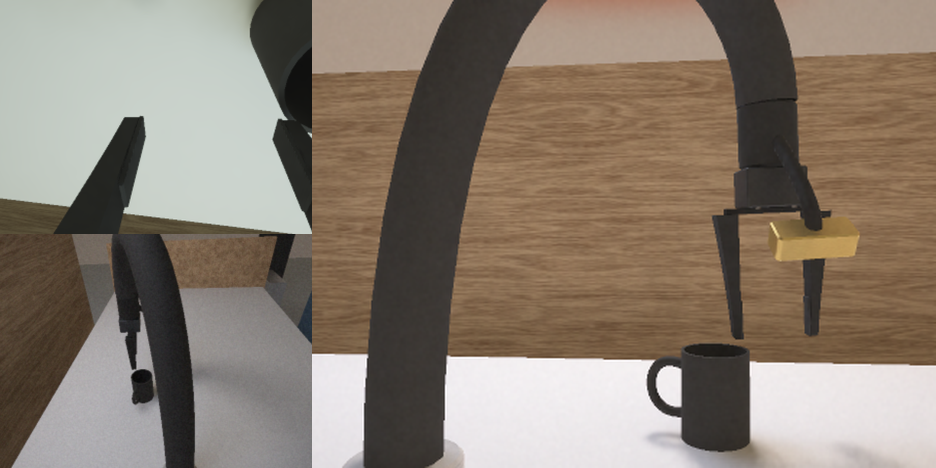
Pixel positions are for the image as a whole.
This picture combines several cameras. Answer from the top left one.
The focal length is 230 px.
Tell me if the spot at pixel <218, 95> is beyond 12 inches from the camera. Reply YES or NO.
NO.
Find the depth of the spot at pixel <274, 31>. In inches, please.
Roughly 4.5 inches.
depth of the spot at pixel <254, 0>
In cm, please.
Somewhere near 15.0 centimetres.
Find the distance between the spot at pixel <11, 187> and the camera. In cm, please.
Roughly 36.7 centimetres from the viewpoint.
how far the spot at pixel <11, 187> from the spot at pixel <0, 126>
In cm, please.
I'd say 12.1 centimetres.
